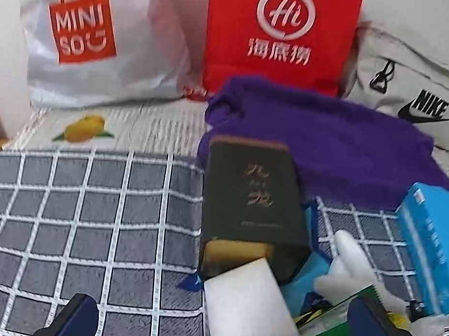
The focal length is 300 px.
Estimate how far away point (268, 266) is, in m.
0.213
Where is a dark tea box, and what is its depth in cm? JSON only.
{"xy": [253, 195], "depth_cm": 22.8}
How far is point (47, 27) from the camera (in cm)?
28.3
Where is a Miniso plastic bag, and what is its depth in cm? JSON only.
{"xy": [93, 7], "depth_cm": 26.5}
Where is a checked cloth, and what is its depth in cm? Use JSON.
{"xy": [59, 234], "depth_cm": 25.0}
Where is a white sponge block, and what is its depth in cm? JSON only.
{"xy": [253, 321], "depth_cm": 16.7}
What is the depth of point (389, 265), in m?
0.277
